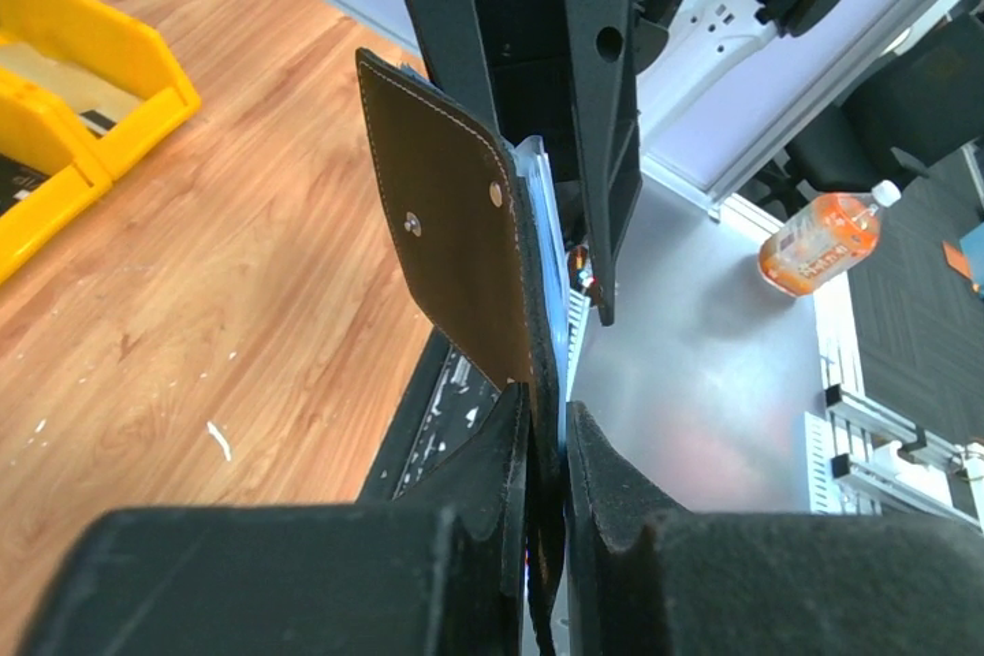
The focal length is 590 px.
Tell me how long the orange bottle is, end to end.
~206 mm
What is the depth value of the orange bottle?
~803 mm
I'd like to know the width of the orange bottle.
~102 mm
